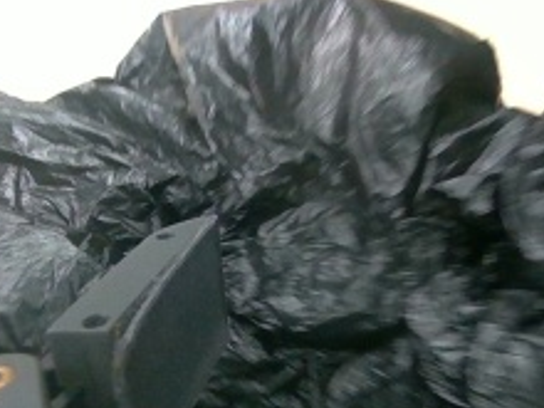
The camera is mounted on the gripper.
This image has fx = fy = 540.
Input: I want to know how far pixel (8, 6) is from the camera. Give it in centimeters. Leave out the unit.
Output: 41.2
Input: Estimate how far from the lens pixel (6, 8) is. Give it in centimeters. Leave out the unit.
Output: 40.9
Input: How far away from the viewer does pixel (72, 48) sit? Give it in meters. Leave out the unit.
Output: 0.378
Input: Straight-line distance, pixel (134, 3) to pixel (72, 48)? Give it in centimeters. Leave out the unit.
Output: 6.0
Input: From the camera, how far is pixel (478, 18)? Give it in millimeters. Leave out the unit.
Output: 375
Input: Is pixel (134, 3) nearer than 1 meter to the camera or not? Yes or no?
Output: yes
